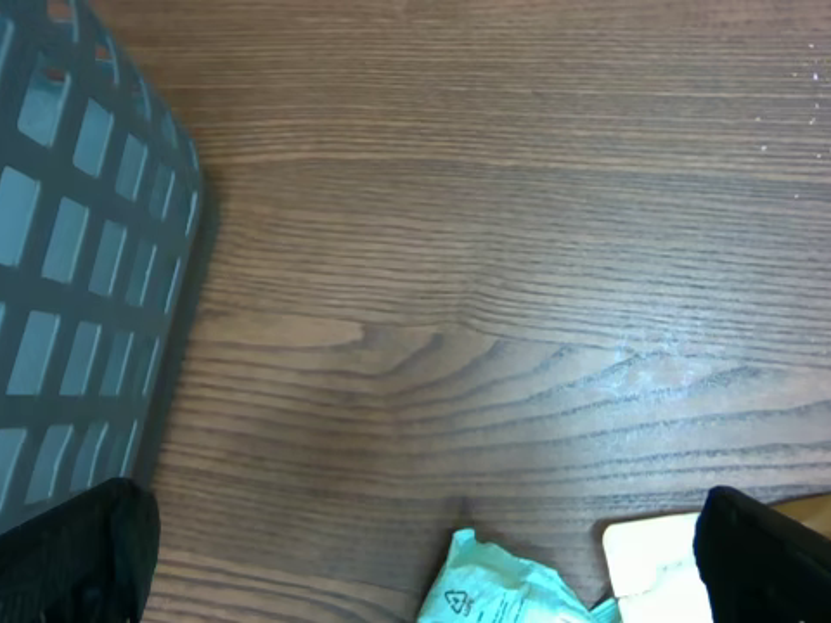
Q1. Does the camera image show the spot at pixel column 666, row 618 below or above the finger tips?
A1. The spot at pixel column 666, row 618 appears below the finger tips in the camera image.

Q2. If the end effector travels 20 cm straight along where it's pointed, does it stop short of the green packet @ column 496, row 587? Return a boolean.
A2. false

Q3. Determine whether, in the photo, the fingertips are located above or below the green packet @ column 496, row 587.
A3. In the photo, the fingertips are above the green packet @ column 496, row 587.

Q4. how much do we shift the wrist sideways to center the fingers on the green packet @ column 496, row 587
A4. My estimate is 31 mm to the right.

